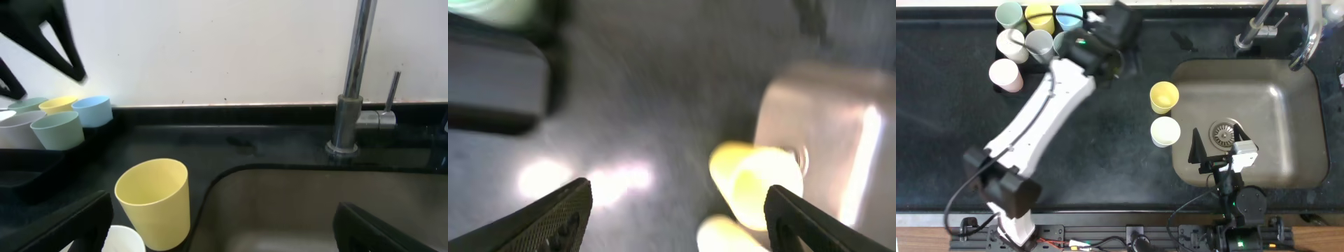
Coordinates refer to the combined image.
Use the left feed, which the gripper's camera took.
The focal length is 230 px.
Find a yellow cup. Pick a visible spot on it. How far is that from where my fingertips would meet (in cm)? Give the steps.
Where the fingertips would meet: pixel (223, 209), depth: about 9.7 cm
Yellow cup: pixel (155, 203), depth: about 21.1 cm
Ahead = object depth - fingertip depth = 21.1 - 9.7 = 11.4 cm
Right of the fingertips: about -6.3 cm
Down from the fingertips: about 3.5 cm
Straight-line distance = sqrt(ahead^2 + right^2 + down^2) = sqrt(11.4^2 + (-6.3)^2 + 3.5^2) = 13.5 cm
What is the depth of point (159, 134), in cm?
50.5
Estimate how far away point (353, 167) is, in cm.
34.9
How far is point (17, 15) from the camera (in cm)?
17.6
